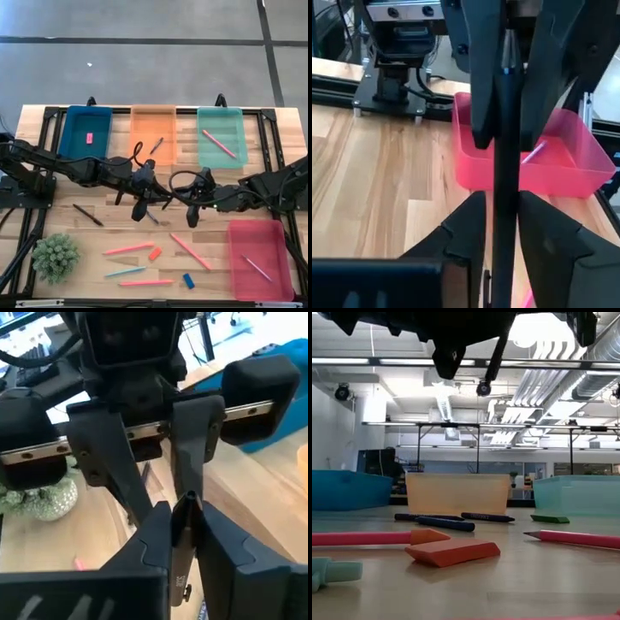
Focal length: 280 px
The horizontal offset in the image from the tool tip to the slim dark pen seen at <503, 146> is 0.2 cm left.
To aim directly at the slim dark pen seen at <503, 146>, the end effector must shift, in its own camera frame, up.
